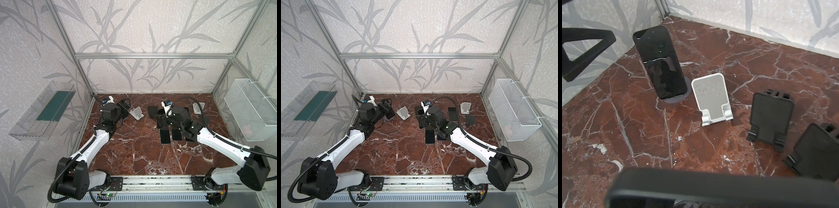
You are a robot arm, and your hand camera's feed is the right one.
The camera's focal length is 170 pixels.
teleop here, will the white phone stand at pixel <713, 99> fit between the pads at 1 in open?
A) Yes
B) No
B)

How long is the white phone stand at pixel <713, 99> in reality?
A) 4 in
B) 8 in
A)

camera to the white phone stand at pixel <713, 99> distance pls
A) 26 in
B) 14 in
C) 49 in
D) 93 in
B)

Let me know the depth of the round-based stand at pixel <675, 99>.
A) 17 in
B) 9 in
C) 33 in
A)

